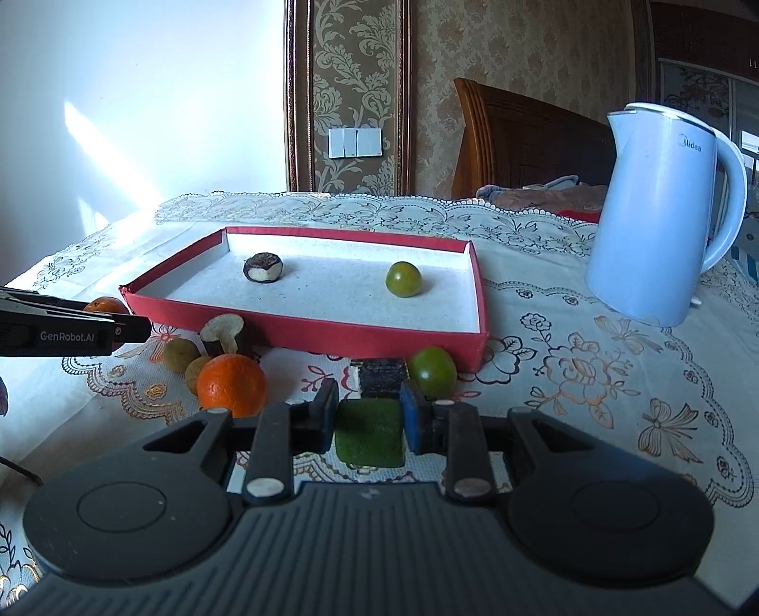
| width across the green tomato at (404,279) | 0.033 m |
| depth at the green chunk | 0.120 m |
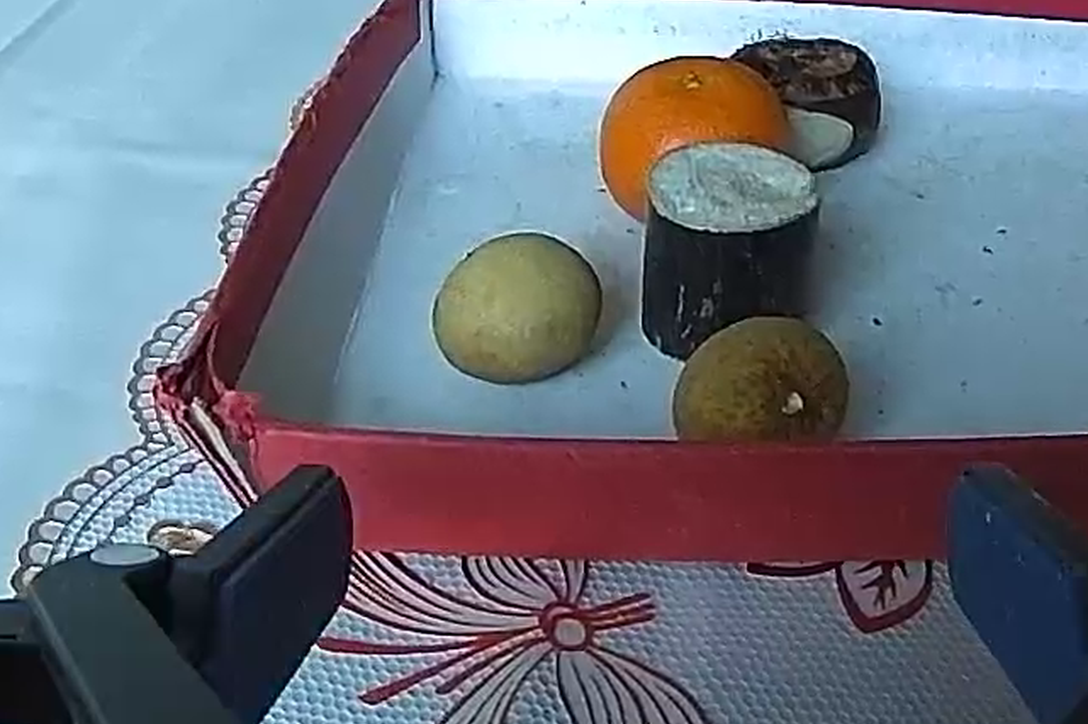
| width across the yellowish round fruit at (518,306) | 0.032 m |
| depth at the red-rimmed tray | 0.264 m |
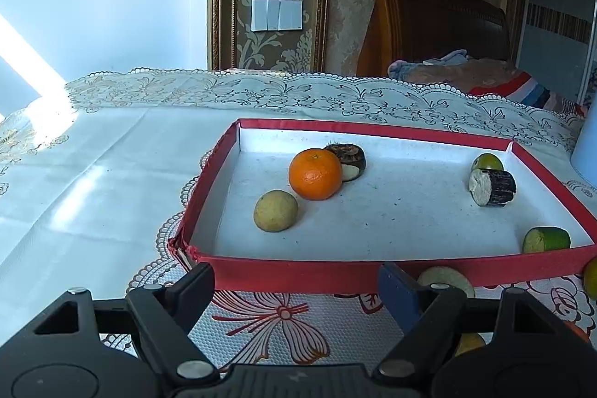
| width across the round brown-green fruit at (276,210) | 0.030 m |
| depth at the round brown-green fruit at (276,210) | 0.230 m |
